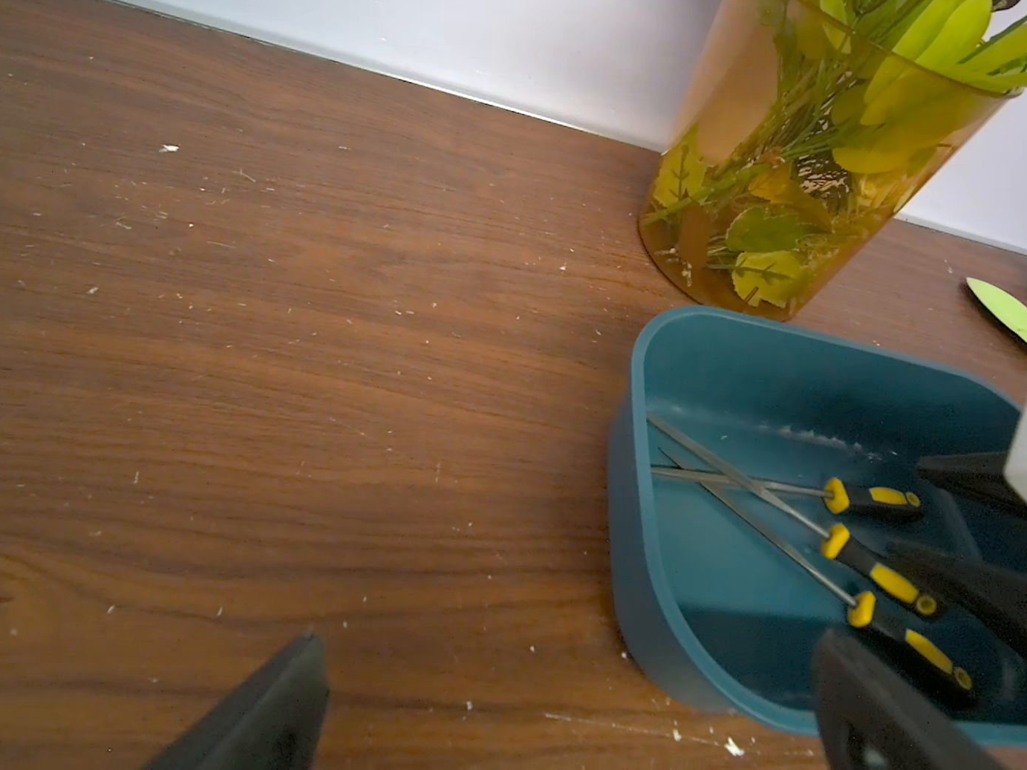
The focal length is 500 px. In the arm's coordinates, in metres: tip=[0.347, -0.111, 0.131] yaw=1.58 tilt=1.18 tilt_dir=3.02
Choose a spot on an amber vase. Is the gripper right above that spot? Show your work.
Amber vase: at (817, 128)
Spot straight below the gripper: (468, 724)
Error right in the image ≈ 0.140 m
Error up in the image ≈ 0.243 m
Image right, in the arm's axes = (cos(yaw), sin(yaw)) = (cos(1.58), sin(1.58)) = (-0.009, 1.000)
Image up, in the arm's axes = (-sin(yaw), cos(yaw)) = (-1.000, -0.009)
Move = error right * image right + error up * image up = 0.140 * (-0.009, 1.000) + 0.243 * (-1.000, -0.009) = (-0.244, 0.138) m
New position = tip + move = (0.347, -0.111) + (-0.244, 0.138) = (0.103, 0.027) m
Distance to move = sqrt((-0.244)^2 + 0.138^2) = 0.280 m
Lined up (within 0.02 m)? 0.280 >= 0.02, so no
